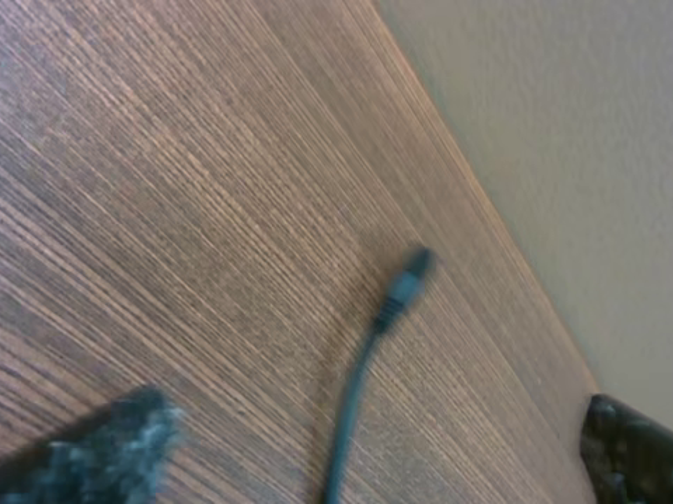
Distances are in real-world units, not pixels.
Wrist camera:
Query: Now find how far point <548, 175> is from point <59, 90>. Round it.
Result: Roughly 26 centimeters.
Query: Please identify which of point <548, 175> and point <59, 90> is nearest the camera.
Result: Point <59, 90>.
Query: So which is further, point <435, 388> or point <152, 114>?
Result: Point <435, 388>.
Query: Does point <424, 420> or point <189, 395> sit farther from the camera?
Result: Point <424, 420>.
